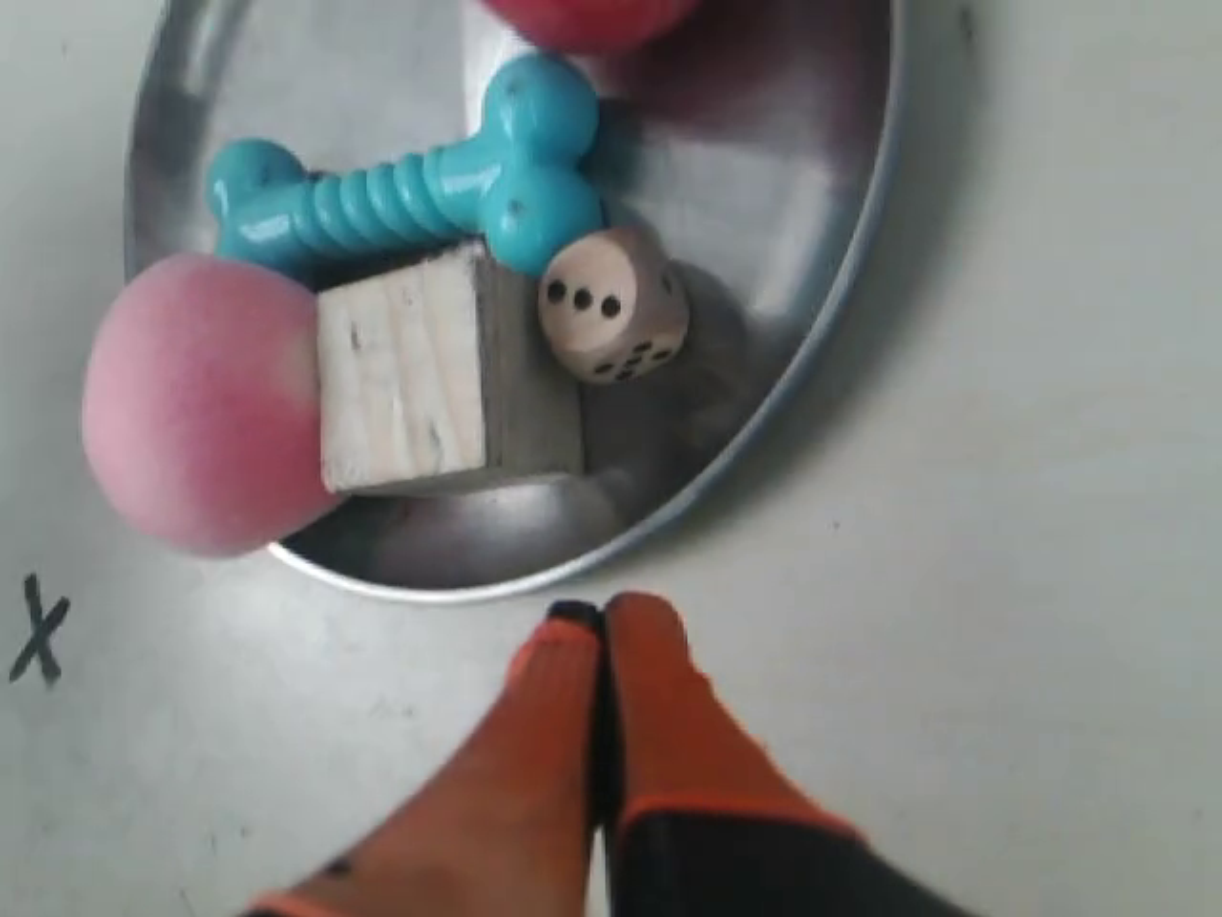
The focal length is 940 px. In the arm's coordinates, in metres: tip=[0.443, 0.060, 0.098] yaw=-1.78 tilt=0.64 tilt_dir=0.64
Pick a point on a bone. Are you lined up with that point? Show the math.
Bone: at (506, 186)
Going straight down, the gripper lands at: (840, 578)
Offset right in the picture: about -0.081 m
Offset up in the picture: about 0.097 m
Picture right, in the arm's axes = (cos(yaw), sin(yaw)) = (cos(-1.78), sin(-1.78)) = (-0.208, -0.978)
Picture up, in the arm's axes = (-sin(yaw), cos(yaw)) = (0.978, -0.208)
Move = offset right * picture right + offset up * picture up = -0.081 * (-0.208, -0.978) + 0.097 * (0.978, -0.208) = (0.112, 0.059) m
New position = tip + move = (0.443, 0.060) + (0.112, 0.059) = (0.555, 0.119) m
Distance to move = sqrt(0.112^2 + 0.059^2) = 0.127 m
Lined up (within 0.02 m)? 0.127 >= 0.02, so no
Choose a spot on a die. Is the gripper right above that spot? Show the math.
Die: at (613, 297)
Going straight down, the gripper lands at: (840, 578)
Offset right in the picture: about -0.048 m
Offset up in the picture: about 0.067 m
Picture right, in the arm's axes = (cos(yaw), sin(yaw)) = (cos(-1.78), sin(-1.78)) = (-0.208, -0.978)
Picture up, in the arm's axes = (-sin(yaw), cos(yaw)) = (0.978, -0.208)
Move = offset right * picture right + offset up * picture up = -0.048 * (-0.208, -0.978) + 0.067 * (0.978, -0.208) = (0.076, 0.033) m
New position = tip + move = (0.443, 0.060) + (0.076, 0.033) = (0.519, 0.093) m
Distance to move = sqrt(0.076^2 + 0.033^2) = 0.083 m
Lined up (within 0.02 m)? 0.083 >= 0.02, so no
